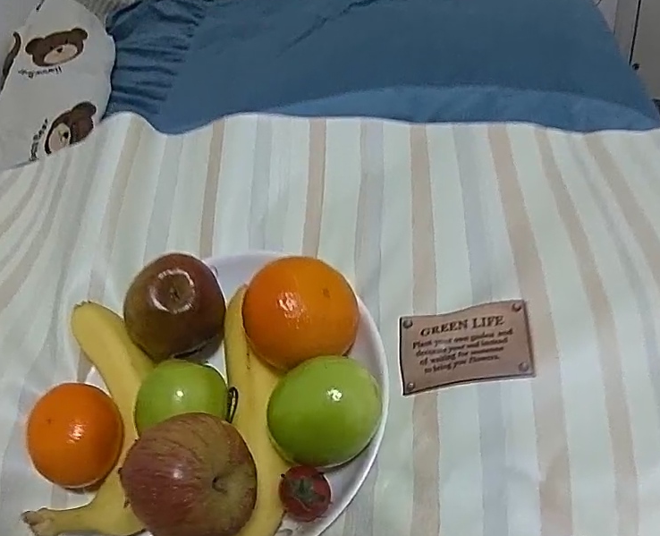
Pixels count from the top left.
range offset the surface at (44, 106) behind the surface at (394, 352): 81.3 centimetres
greater camera distance (the surface at (622, 70), the surface at (614, 480)): the surface at (622, 70)
farther object (the surface at (219, 183) | the surface at (20, 68)): the surface at (20, 68)
the surface at (219, 183) to the surface at (614, 480) straight line: 33.1 centimetres
depth reading for the surface at (615, 47): 106.2 centimetres
